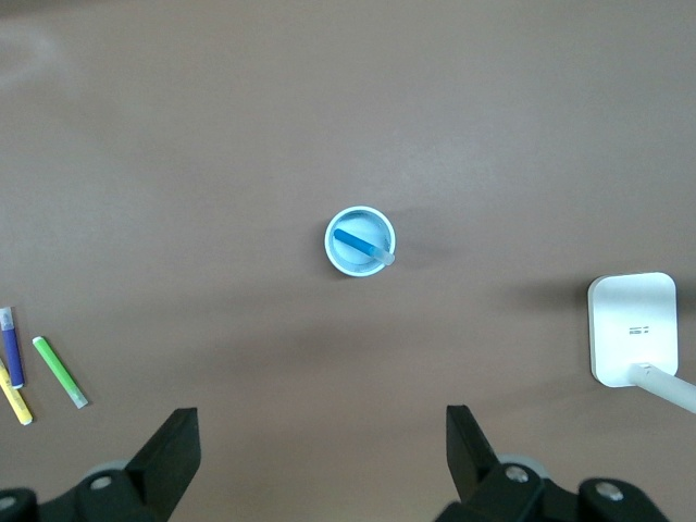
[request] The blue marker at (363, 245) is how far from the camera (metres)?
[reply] approx. 0.60 m
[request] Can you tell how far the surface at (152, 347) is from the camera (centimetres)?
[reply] approx. 66 cm
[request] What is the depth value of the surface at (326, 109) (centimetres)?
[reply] approx. 61 cm
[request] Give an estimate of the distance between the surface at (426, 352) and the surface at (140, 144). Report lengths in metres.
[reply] approx. 0.54 m
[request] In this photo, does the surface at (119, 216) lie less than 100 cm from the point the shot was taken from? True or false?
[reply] true
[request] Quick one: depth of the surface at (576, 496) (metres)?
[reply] approx. 0.10 m
